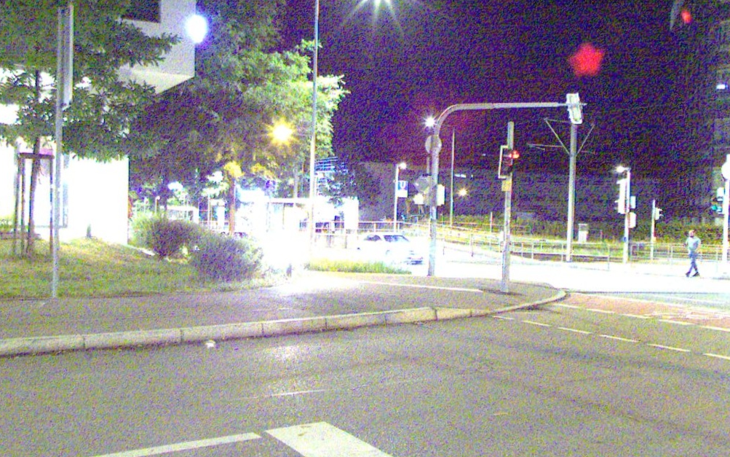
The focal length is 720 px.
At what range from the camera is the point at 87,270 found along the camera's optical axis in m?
11.9

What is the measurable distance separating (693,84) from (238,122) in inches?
2032

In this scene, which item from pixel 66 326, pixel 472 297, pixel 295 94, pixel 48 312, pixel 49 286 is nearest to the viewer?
pixel 66 326

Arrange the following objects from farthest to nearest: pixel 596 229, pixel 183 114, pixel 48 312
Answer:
pixel 596 229
pixel 183 114
pixel 48 312

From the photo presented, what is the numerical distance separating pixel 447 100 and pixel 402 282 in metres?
10.2

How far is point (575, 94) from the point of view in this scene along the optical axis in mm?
26270

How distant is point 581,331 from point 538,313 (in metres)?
1.72

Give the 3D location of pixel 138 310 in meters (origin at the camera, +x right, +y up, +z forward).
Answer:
(-2.77, -0.96, 8.47)

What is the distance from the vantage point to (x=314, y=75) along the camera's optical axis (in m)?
32.1

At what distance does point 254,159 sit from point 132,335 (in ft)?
77.8

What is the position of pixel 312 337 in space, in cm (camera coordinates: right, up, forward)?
(-62, -119, 823)

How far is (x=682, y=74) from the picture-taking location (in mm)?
74192

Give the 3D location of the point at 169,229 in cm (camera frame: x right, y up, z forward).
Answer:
(-481, -3, 1718)

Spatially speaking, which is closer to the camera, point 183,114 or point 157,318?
point 157,318

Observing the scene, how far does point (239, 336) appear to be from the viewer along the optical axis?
26.1ft

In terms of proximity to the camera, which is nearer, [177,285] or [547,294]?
[177,285]

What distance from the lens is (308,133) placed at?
2846 cm

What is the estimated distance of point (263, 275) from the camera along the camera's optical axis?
12378 millimetres

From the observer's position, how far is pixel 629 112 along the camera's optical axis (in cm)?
3857

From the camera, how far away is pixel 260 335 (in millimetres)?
8195

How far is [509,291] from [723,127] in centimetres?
5545

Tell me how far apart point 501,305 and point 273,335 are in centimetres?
546

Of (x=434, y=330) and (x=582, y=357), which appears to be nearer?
(x=582, y=357)
